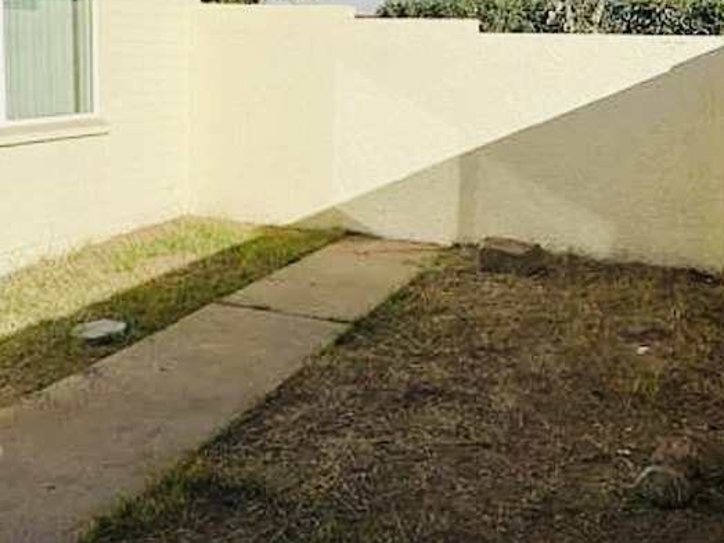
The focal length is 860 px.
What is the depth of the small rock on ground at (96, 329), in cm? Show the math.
Opposite edges: (72, 335), (127, 325)
True span ≈ 31.6 cm
Apparent span = √((127 - 72)² + (335 - 325)²) = 56 px
Distance = focal length · true span / apparent span = 860 · 31.6 / 56 = 485.3 cm
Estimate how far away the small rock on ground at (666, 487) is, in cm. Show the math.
Opposite edges: (632, 486), (693, 486)
True span ≈ 22.1 cm
Apparent span = 693 - 632 = 61 px
Distance = focal length · true span / apparent span = 860 · 22.1 / 61 = 311.6 cm
